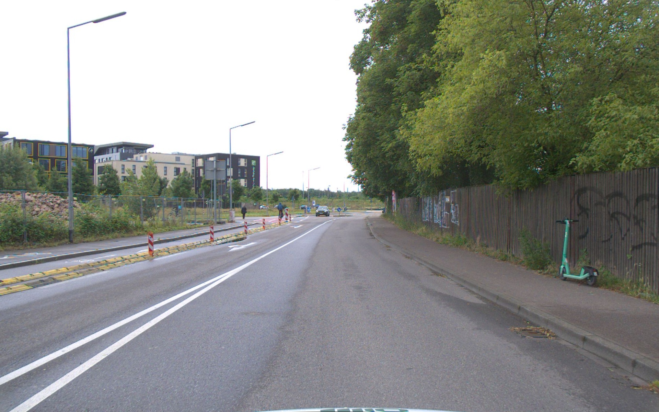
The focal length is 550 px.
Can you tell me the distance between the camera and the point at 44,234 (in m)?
21.4

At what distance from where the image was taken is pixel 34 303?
9.05 m

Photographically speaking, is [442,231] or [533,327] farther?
[442,231]

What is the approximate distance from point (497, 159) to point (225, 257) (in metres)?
9.24

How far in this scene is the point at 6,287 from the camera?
11116 millimetres

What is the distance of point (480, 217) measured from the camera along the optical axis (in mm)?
18764

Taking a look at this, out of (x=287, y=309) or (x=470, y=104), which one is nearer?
(x=287, y=309)

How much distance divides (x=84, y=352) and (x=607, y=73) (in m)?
12.4

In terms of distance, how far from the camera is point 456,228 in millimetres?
21714

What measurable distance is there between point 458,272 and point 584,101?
14.4 ft

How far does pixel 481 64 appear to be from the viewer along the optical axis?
9840 millimetres

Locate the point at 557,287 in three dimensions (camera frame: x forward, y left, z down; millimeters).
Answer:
(10089, -4046, 1476)

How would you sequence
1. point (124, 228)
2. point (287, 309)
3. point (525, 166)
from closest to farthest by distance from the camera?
1. point (287, 309)
2. point (525, 166)
3. point (124, 228)

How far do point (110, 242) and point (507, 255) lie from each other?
58.4ft

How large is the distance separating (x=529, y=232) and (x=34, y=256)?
15.3 m

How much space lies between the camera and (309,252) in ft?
63.8

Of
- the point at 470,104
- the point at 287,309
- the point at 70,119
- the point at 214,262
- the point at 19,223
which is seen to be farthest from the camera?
the point at 70,119

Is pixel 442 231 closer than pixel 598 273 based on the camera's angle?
No

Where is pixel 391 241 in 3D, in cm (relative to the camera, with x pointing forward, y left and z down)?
(2389, -244, 158)

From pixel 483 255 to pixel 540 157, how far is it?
163 inches

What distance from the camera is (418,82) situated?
2228 cm

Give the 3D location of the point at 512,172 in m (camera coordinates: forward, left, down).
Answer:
(14.06, -4.50, -0.73)

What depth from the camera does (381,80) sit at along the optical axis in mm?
21459
